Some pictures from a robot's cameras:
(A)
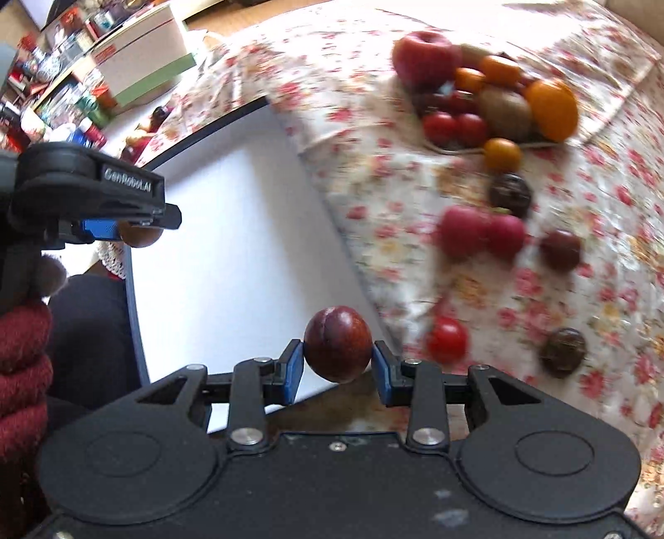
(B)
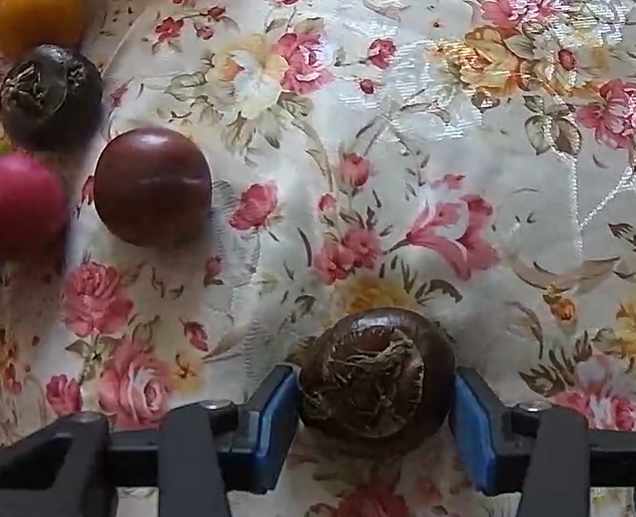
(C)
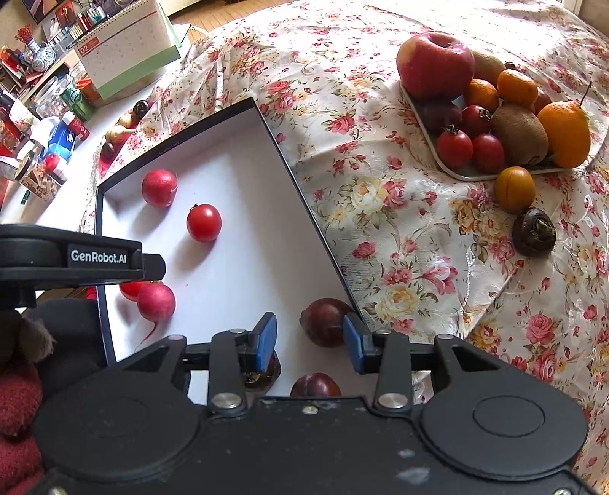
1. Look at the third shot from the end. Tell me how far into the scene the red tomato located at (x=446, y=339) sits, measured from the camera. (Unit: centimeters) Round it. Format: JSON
{"result_cm": 21}
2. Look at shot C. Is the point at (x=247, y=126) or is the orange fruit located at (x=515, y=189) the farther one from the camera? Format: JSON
{"result": "point at (x=247, y=126)"}
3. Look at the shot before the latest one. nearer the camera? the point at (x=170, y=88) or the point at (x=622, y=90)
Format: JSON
{"result": "point at (x=622, y=90)"}
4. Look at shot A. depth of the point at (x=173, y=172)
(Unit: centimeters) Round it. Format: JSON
{"result_cm": 35}
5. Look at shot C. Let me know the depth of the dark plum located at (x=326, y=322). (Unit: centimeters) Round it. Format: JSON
{"result_cm": 19}
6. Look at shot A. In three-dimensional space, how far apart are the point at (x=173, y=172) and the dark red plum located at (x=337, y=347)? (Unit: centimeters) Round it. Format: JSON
{"result_cm": 36}
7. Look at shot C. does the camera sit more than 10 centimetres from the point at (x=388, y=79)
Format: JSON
{"result": true}
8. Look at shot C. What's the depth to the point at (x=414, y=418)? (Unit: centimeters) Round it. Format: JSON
{"result_cm": 5}
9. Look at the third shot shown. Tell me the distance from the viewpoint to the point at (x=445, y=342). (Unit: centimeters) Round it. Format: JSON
{"result_cm": 8}
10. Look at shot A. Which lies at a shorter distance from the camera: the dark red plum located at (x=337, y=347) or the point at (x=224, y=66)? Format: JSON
{"result": "dark red plum located at (x=337, y=347)"}
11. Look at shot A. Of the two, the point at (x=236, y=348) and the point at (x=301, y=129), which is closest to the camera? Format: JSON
{"result": "point at (x=236, y=348)"}
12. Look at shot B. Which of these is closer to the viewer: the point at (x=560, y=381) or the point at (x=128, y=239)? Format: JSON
{"result": "point at (x=560, y=381)"}
